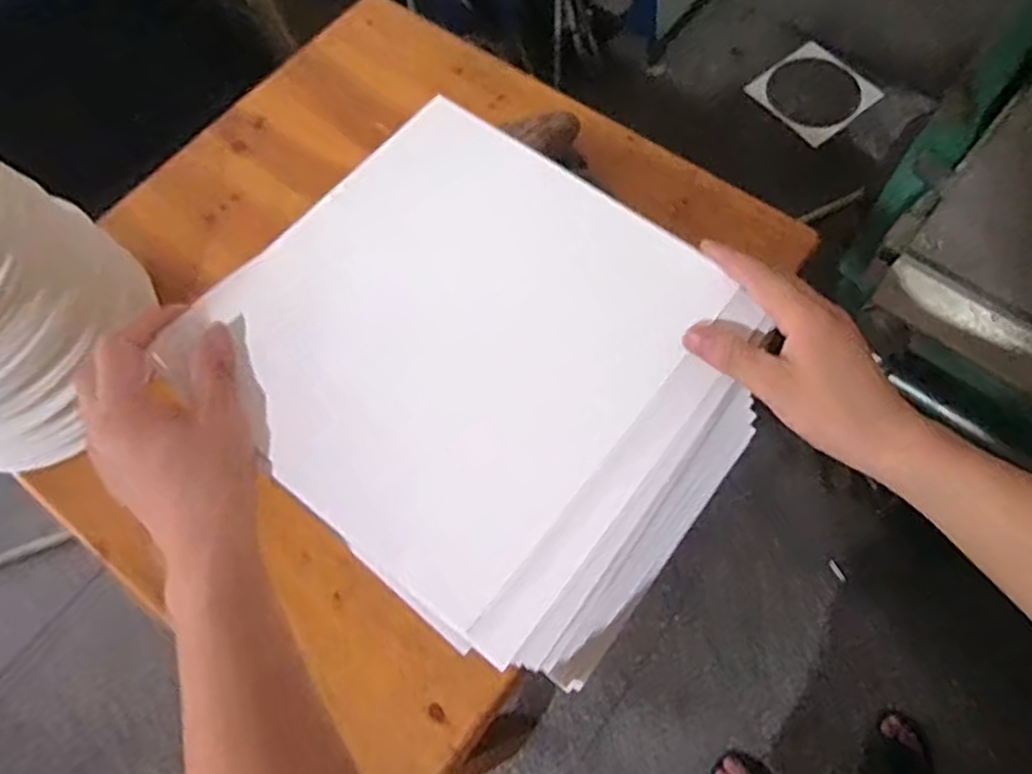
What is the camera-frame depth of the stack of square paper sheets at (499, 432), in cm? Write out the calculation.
Edges: (295, 220), (666, 564)
Actual size across the line of sight: about 32.3 cm
Size in the image = sqrt((666 - 295)^2 + (564 - 220)^2) = 506 px
Focal length: about 740 px
Depth = focal length * actual size / size in the image = 740 * 32.3 / 506 = 47.2 cm
